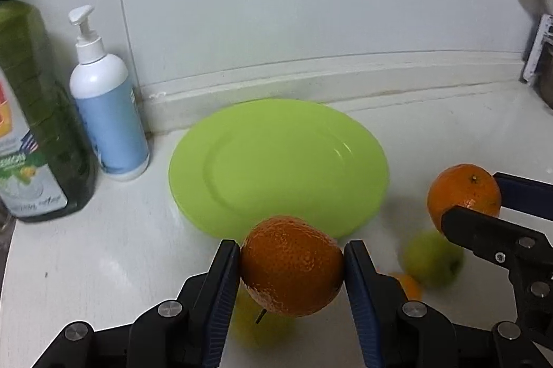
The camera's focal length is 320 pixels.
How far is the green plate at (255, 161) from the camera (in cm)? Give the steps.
True span ~ 22.1 cm
Opposite edges: (169, 174), (386, 165)
Span in the image = sqrt((386 - 169)**2 + (174 - 165)**2) = 217 px
Depth = focal length * true span / span in the image = 320 * 22.1 / 217 = 32.6 cm
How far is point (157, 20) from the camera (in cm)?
31.1
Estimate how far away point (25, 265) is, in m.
0.232
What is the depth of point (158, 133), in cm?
39.0
